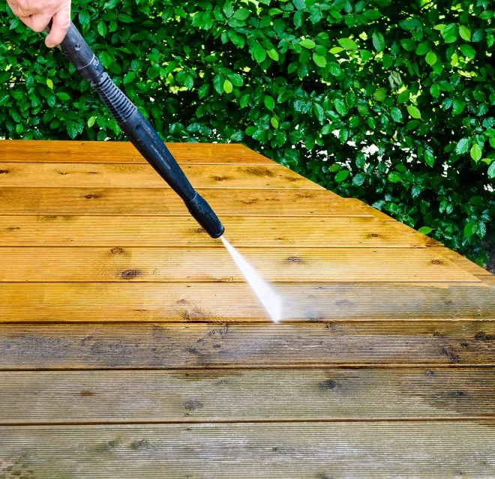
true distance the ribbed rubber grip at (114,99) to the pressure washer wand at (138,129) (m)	0.06
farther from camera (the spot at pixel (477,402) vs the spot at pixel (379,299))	spot at pixel (379,299)
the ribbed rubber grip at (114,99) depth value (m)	1.37
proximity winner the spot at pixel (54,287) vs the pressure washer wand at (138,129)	pressure washer wand at (138,129)
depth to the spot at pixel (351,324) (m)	1.57
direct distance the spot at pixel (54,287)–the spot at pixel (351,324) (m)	0.55
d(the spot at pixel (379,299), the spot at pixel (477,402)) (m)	0.30
